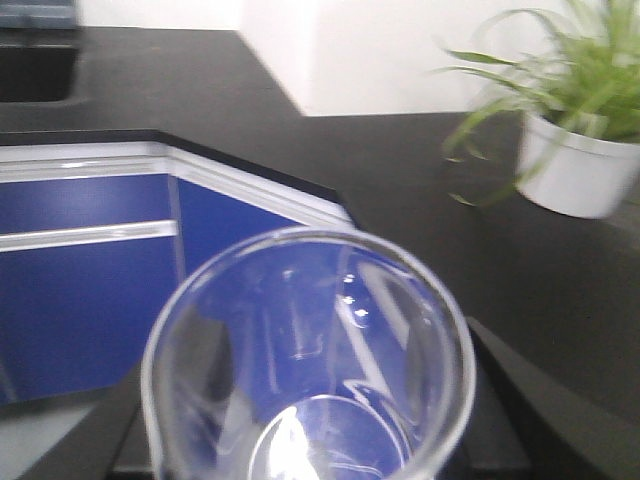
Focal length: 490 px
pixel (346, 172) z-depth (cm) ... 87.8
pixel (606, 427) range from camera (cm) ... 7.5
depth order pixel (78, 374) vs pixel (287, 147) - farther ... pixel (78, 374)
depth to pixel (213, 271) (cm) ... 11.2
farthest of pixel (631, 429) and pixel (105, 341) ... pixel (105, 341)
